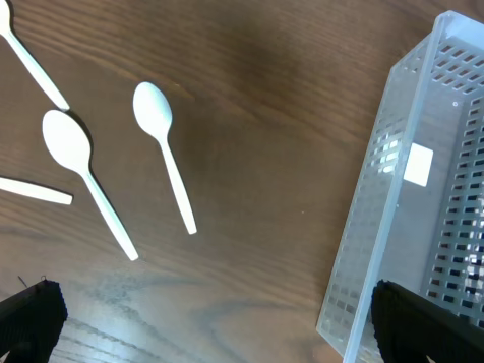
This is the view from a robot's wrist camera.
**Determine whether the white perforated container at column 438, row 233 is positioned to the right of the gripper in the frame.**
Yes

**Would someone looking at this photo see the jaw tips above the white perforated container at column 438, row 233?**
No

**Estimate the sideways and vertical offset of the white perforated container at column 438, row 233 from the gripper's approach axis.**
Right: 25.0 centimeters; down: 13.8 centimeters

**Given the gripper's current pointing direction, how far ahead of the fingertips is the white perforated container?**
Roughly 23.3 centimeters

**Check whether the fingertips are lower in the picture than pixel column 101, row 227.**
Yes

